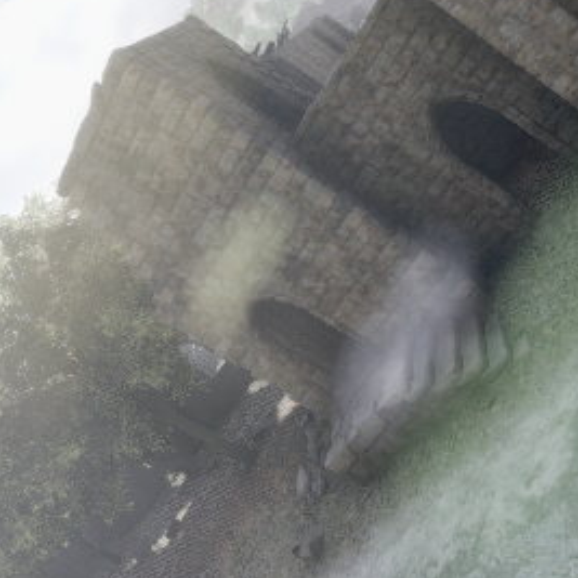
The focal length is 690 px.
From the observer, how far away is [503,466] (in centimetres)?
1416

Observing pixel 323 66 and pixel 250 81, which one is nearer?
pixel 250 81

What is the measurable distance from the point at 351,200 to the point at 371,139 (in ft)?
5.22

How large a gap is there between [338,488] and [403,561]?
13.6ft

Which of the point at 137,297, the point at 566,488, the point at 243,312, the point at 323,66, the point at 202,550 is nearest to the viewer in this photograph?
the point at 566,488

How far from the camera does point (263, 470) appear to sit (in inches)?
944

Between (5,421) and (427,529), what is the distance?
15056mm

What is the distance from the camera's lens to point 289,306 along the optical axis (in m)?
22.8

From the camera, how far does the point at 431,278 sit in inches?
687

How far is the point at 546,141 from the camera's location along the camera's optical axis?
1650 centimetres

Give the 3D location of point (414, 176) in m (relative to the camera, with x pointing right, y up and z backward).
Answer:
(3.19, 2.84, -17.44)

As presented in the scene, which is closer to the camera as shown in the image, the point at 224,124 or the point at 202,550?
the point at 224,124

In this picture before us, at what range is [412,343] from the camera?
59.2 ft

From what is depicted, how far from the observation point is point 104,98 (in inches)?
664

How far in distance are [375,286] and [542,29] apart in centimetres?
712

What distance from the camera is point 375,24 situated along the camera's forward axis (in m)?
15.9

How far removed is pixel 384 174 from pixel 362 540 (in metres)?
9.16

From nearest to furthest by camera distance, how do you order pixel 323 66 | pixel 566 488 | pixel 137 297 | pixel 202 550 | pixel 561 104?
pixel 566 488 → pixel 561 104 → pixel 137 297 → pixel 202 550 → pixel 323 66

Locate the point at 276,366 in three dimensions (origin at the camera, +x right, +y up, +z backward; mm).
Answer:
(-345, -2220, -19731)

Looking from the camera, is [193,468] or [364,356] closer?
[364,356]

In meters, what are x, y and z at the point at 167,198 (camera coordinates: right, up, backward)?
(-3.07, 2.32, -17.82)

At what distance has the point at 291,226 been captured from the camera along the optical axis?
57.5 feet

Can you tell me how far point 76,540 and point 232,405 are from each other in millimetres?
11623
